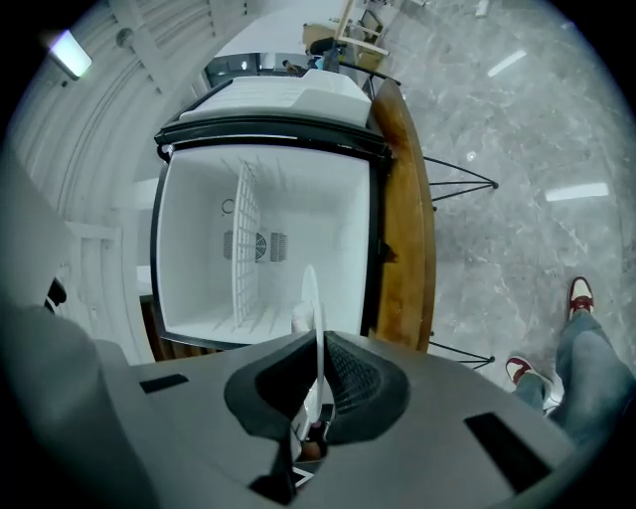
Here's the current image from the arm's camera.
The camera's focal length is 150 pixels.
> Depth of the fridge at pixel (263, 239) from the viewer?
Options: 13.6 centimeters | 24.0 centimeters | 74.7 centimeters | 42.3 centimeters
42.3 centimeters
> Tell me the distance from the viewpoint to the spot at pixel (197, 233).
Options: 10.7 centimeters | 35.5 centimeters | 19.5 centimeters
35.5 centimeters
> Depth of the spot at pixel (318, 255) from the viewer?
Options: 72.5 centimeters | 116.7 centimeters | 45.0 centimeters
45.0 centimeters
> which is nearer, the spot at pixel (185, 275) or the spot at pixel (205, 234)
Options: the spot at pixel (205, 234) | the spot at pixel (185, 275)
the spot at pixel (185, 275)
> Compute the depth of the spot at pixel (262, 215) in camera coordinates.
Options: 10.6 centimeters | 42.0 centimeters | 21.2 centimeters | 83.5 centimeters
42.0 centimeters
